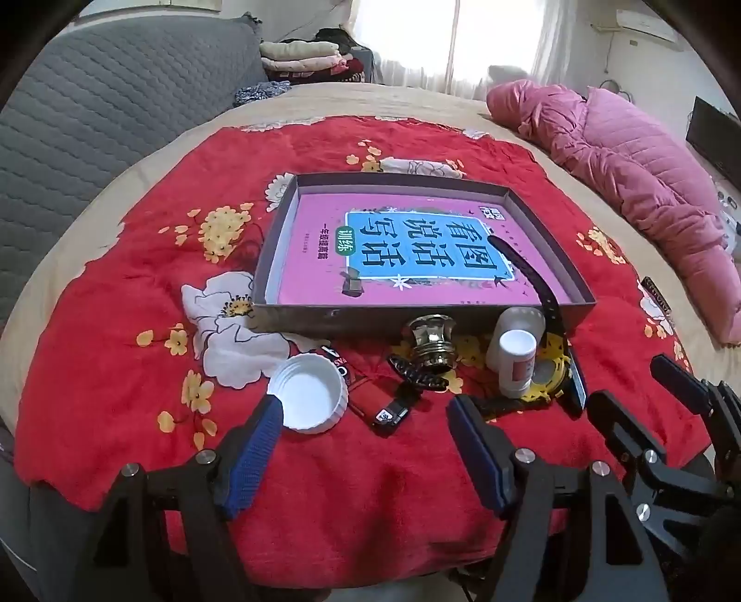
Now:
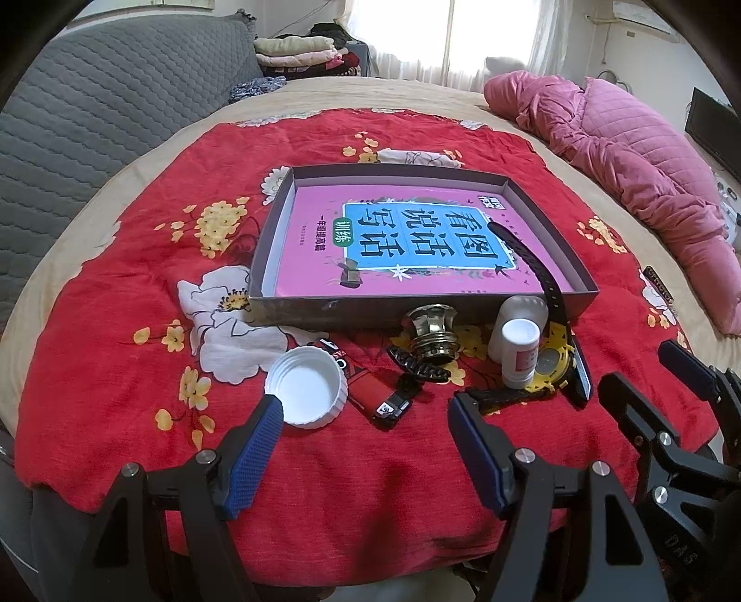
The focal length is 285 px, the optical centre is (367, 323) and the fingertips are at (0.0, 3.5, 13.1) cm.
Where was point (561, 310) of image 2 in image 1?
[558, 322]
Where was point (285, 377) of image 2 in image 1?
[287, 383]
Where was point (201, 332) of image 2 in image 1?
[204, 337]
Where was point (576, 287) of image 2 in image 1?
[574, 299]
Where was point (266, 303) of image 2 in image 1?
[269, 310]
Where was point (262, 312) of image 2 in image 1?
[266, 319]
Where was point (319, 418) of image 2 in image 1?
[320, 424]
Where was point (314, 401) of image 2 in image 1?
[315, 407]
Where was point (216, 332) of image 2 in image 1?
[220, 337]
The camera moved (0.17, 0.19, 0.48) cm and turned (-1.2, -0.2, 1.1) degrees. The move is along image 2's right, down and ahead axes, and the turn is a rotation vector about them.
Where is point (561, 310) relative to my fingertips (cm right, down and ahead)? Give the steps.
Match in image 1: (558, 322)
Lens distortion: too large to triangulate
Depth: about 17.7 cm
Right of the camera: about 14.5 cm
Down from the camera: about -1.0 cm
From the fingertips = (right, down, depth) - fingertips = (14.5, -1.0, 17.7) - (0.0, 3.5, 13.1) = (14.5, -4.5, 4.6) cm
If I closed now, would that point be between the fingertips? no
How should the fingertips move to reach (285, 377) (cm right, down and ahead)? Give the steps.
Match in image 1: (287, 383)
Lens distortion: small
With the camera's turn undone = (287, 383) rotated by (1.2, 0.2, -1.1) degrees = (290, 378)
Disparity in x = 290 - 285 = 5 px, too small to triangulate
Depth: about 17.4 cm
Right of the camera: about -5.2 cm
Down from the camera: about 3.4 cm
From the fingertips = (right, down, depth) - fingertips = (-5.2, 3.4, 17.4) - (0.0, 3.5, 13.1) = (-5.2, -0.1, 4.3) cm
If I closed now, would that point be between the fingertips? no
